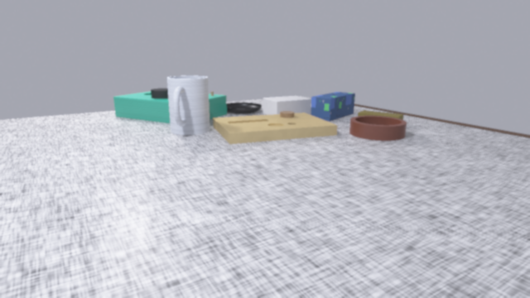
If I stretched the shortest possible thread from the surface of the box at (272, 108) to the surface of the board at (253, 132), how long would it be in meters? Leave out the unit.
0.043
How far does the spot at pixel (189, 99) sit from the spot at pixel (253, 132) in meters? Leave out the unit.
0.123
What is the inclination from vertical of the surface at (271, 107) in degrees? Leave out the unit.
0
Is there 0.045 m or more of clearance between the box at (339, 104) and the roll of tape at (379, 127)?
yes
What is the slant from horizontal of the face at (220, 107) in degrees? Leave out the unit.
90
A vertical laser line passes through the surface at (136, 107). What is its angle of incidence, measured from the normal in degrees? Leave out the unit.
90
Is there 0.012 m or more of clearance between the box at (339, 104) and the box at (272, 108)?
yes
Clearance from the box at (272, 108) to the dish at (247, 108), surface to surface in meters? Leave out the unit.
0.009
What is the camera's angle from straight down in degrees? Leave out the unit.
74
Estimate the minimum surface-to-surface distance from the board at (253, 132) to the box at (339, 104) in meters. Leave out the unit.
0.030
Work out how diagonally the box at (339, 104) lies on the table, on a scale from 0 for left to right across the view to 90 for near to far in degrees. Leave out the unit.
52
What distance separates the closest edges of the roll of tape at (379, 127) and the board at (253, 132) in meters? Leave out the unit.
0.025
